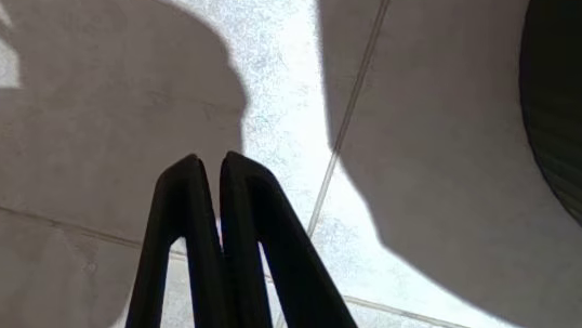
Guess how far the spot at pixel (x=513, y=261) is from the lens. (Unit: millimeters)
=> Looks like 325 millimeters.
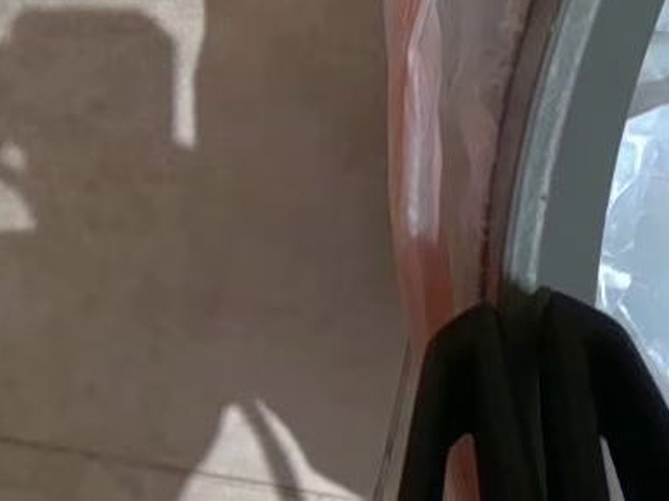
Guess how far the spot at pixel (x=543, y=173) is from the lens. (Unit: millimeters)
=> Looks like 126 millimeters.
